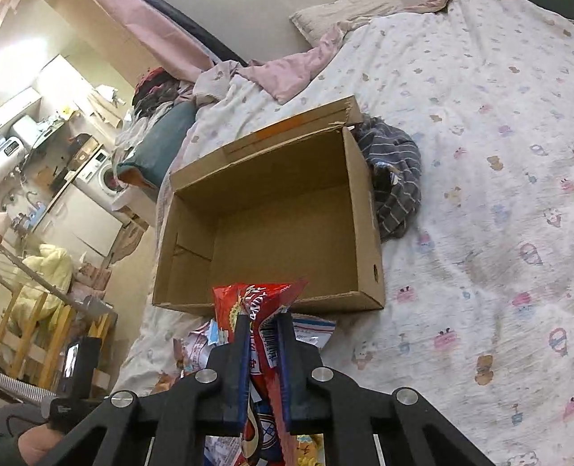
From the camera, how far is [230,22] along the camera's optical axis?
1267 mm

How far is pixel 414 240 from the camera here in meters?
0.303

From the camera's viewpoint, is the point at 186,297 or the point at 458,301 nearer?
the point at 458,301

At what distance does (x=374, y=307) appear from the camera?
0.863 feet

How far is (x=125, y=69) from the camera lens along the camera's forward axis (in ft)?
4.421

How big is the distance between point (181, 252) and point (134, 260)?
189.1 cm

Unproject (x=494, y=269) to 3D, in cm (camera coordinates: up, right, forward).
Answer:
(-3.2, 21.3, 22.2)

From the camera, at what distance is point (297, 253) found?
37.0 centimetres

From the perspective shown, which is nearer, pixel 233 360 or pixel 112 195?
pixel 233 360

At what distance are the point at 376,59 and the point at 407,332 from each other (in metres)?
0.699

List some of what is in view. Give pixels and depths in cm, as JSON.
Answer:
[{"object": "white cartoon-print sheet", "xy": [498, 222], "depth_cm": 23.9}, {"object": "red snack bag", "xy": [256, 307], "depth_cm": 11.3}, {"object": "striped grey cloth", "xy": [395, 188], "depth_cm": 29.6}]

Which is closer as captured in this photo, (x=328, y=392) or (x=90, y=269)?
(x=328, y=392)

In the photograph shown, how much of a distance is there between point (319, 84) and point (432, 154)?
49.2 cm

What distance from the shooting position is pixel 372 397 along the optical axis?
0.067m

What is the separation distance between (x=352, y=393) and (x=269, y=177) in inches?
13.04

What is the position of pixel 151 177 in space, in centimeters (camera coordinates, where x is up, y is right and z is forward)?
(14.8, -34.5, 64.2)

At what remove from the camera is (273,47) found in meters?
1.380

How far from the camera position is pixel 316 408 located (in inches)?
2.57
